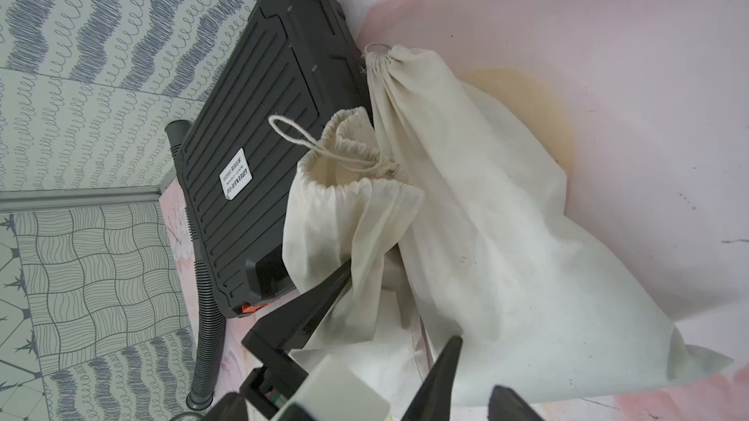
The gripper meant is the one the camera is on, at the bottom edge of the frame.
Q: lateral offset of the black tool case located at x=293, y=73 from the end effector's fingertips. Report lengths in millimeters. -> Left by 76 millimeters
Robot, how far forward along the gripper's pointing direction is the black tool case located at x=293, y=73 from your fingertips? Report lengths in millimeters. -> 285 millimeters
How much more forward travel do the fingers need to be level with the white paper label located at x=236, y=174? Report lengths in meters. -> 0.33 meters
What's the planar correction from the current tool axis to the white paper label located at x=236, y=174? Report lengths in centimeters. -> Left by 17 centimeters and down by 3 centimeters
